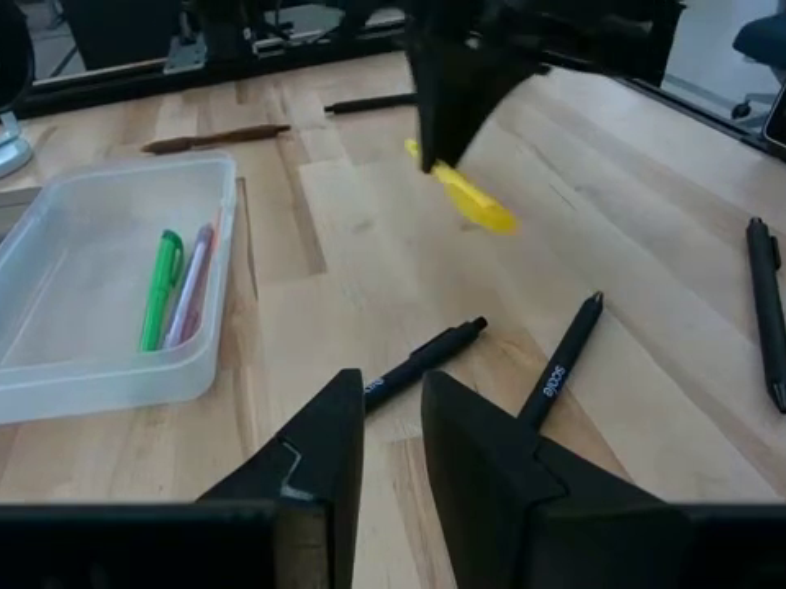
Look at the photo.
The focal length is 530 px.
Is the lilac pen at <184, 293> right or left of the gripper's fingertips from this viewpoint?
Left
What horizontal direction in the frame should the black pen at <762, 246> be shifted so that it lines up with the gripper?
Left
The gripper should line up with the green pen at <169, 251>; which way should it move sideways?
Left
